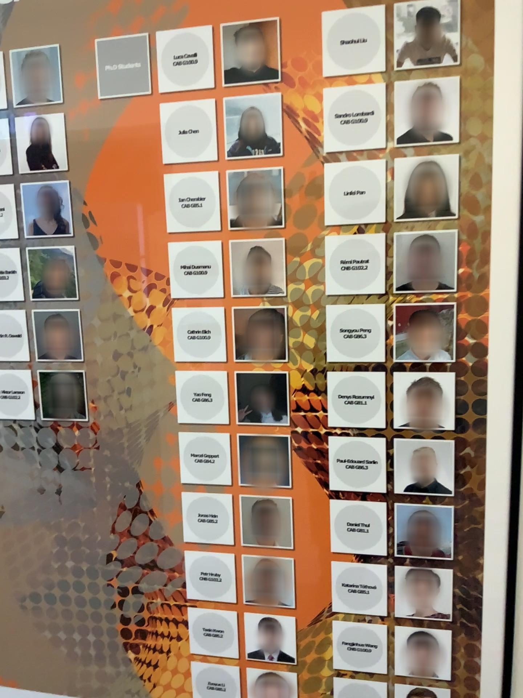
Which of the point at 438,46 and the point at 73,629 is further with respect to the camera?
the point at 73,629

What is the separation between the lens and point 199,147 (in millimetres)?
758

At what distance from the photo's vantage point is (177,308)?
31.3 inches

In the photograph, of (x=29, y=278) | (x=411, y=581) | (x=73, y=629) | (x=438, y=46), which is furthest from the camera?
(x=73, y=629)

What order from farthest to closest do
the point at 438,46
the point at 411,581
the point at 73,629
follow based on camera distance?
the point at 73,629 → the point at 411,581 → the point at 438,46

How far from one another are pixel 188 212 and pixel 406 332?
0.33 m

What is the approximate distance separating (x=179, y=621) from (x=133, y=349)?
41 cm

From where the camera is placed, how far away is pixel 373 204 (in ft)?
2.38

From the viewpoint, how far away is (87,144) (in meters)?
0.79

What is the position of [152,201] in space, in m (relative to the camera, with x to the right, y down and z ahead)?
(-0.14, -0.19, 0.78)

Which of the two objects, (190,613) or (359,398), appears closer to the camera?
(359,398)

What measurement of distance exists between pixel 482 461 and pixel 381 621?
27 cm

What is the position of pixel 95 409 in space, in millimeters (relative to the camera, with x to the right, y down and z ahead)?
(-240, 98, 845)

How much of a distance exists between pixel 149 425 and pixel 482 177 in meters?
0.55

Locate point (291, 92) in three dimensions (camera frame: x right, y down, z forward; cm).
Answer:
(4, -31, 72)

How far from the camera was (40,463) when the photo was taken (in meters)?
0.88

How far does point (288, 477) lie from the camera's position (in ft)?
2.62

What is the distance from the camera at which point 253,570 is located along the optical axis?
0.83 m

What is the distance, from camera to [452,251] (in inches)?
28.1

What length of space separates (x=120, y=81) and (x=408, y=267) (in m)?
0.45

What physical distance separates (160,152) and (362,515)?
553 millimetres

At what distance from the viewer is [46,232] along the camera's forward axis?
2.70 ft

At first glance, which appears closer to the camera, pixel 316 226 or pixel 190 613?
pixel 316 226
